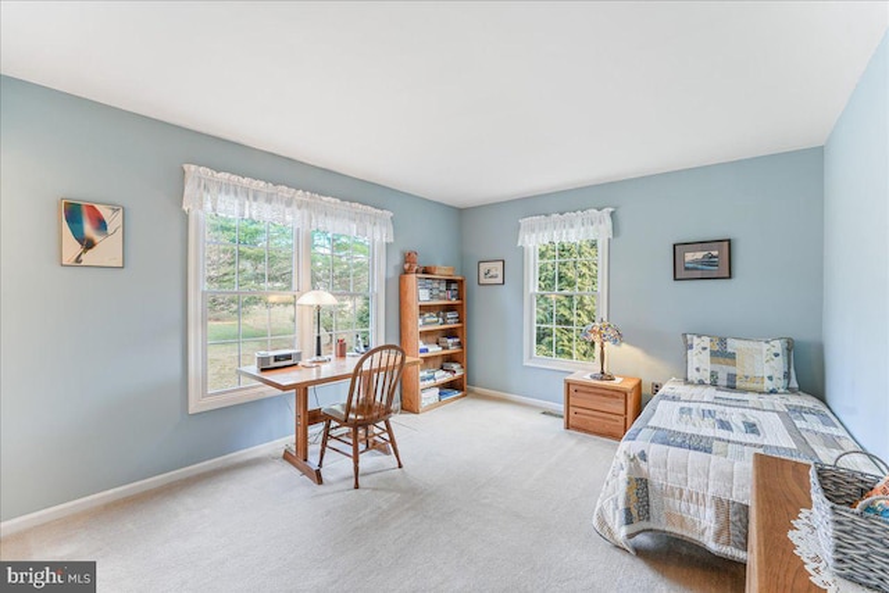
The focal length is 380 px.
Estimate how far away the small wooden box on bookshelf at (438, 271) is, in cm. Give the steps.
Edges: (421, 269), (454, 271)
True span ~ 39.5 cm
Span in the image = sqrt((454 - 421)**2 + (271 - 269)**2) = 33 px
Depth = focal length * true span / span in the image = 380 * 39.5 / 33 = 454.8 cm
